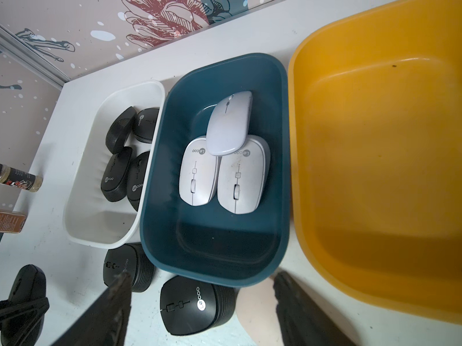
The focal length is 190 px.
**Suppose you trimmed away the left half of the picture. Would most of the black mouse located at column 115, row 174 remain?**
no

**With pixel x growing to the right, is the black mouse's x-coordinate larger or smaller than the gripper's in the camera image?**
smaller

